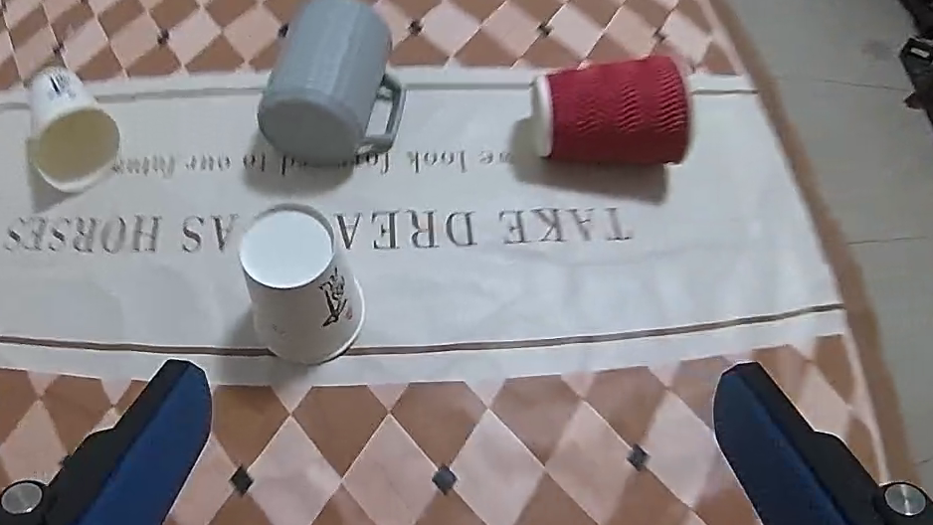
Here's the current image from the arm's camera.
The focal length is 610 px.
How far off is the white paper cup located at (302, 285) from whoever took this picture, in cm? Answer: approximately 29.4 centimetres
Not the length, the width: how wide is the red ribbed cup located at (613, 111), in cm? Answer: approximately 7.5 centimetres
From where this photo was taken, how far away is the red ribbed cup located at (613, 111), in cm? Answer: approximately 40.9 centimetres
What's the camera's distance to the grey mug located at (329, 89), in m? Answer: approximately 0.384 metres
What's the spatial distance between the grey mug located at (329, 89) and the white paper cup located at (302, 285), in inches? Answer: approximately 5.7 inches
